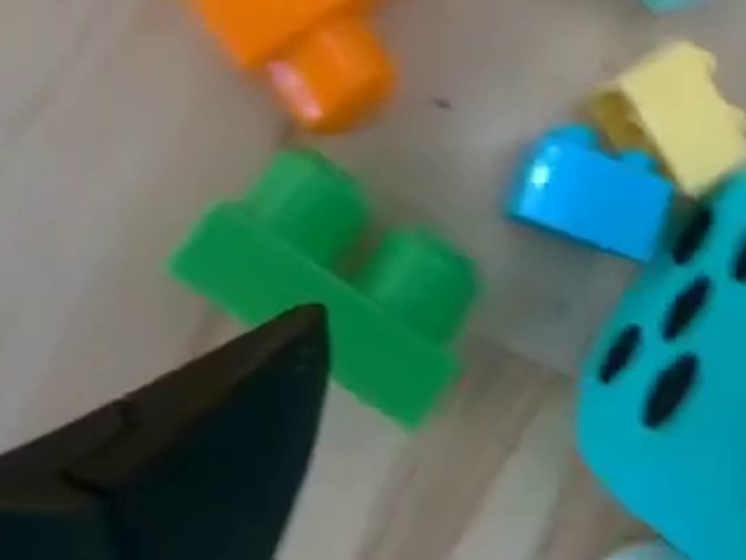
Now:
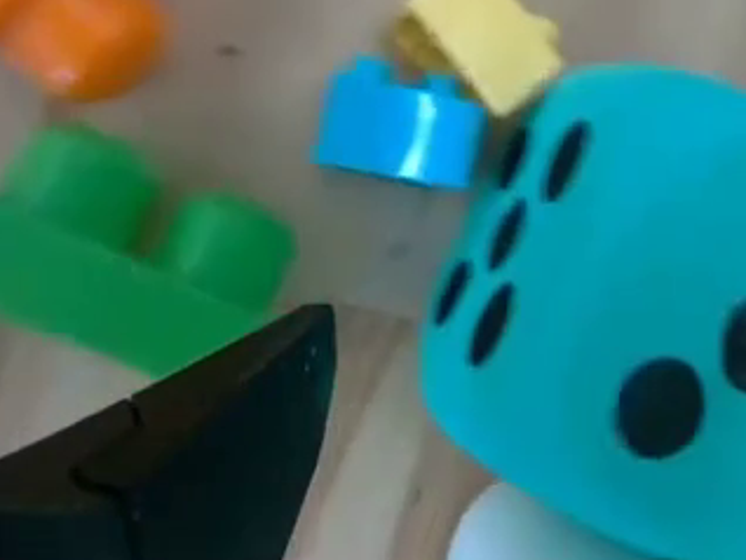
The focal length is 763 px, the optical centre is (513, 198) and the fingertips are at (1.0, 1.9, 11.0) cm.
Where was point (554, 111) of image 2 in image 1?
[743, 197]
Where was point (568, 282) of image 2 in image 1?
out of view
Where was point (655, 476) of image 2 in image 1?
out of view
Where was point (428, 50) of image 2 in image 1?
[624, 125]
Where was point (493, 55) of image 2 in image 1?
[691, 137]
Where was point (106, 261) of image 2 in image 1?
[319, 277]
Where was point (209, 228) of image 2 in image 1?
[408, 261]
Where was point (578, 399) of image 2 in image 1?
out of view
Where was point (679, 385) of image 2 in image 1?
out of view
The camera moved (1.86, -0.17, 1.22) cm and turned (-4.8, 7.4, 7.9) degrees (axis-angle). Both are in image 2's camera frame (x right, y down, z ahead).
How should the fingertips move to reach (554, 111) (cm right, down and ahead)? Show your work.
In image 1: (743, 197)
Lens distortion: small
With the camera's turn undone = (743, 197) rotated by (4.8, -7.4, -7.9) degrees = (634, 110)
Disparity in x = 634 - 554 = 80 px
Pixels from centre = 634 - 513 = 121 px
Depth = (focal length × move right - pixels from centre × move ahead) / disparity = (763 × 1.86 - 121 × 1.22) / 80 = (1419.18 - 147.62) / 80 = 1271.56 / 80 = 15.9 cm
Right of the camera = (x - centre x) × depth / focal length = (554 - 513) × 15.9 / 763 = 0.9 cm
Down from the camera = (y - centre y) × depth / focal length = (111 - 198) × 15.9 / 763 = -1.8 cm
From the fingertips = (right, down, depth) - fingertips = (0.9, -1.8, 15.9) - (1.0, 1.9, 11.0) = (-0.1, -3.7, 4.9) cm
Would the fingertips close on that exact spot? no
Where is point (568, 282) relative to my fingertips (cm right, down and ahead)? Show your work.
In image 1: out of view, so can't triangulate
Depth by eye ≈ 12.6 cm
Right of the camera = (x - centre x) × depth / focal length = (568 - 513) × 12.6 / 763 = 0.9 cm
Down from the camera = (y - centre y) × depth / focal length = (282 - 198) × 12.6 / 763 = 1.4 cm
From the fingertips = (right, down, depth) - fingertips = (0.9, 1.4, 12.6) - (1.0, 1.9, 11.0) = (-0.1, -0.5, 1.6) cm
Would the fingertips close on that exact spot? no
